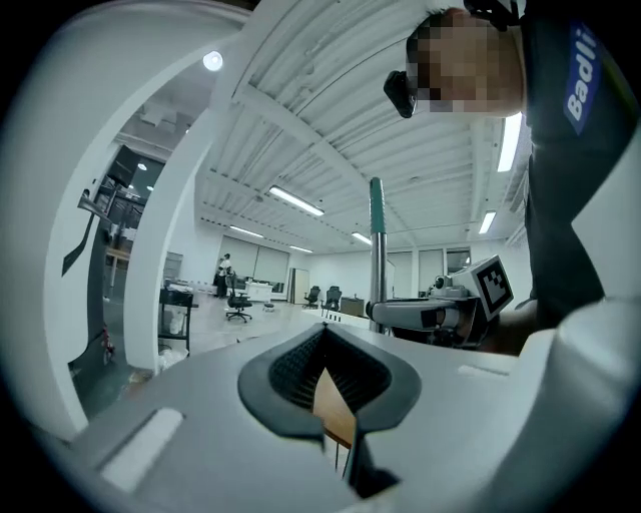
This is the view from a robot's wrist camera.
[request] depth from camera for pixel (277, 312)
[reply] Around 15.7 feet.
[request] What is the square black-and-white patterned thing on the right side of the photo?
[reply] It is a printed square marker, like the kind used for visual tracking.
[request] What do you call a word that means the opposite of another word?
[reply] A word with the opposite meaning is called an antonym.
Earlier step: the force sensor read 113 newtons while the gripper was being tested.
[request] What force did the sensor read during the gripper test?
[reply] The sensor read 113 newtons.
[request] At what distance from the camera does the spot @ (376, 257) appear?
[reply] It's roughly 0.6 feet from the lens.
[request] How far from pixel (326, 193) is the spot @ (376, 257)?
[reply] It comes to 9.5 feet.
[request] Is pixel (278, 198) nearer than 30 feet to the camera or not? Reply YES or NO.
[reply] YES
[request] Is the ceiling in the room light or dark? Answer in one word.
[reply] Light
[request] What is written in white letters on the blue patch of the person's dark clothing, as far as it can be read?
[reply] The visible letters read "Badli".
